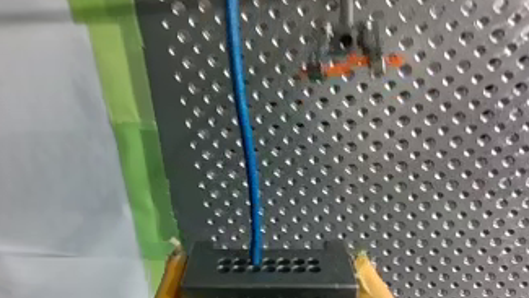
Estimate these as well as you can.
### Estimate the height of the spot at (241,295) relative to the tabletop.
It's 281 millimeters up.

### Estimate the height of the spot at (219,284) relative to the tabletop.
Its height is 281 millimeters.

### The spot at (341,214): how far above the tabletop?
Its height is 0 millimeters.

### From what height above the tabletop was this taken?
The camera is at 362 millimeters.

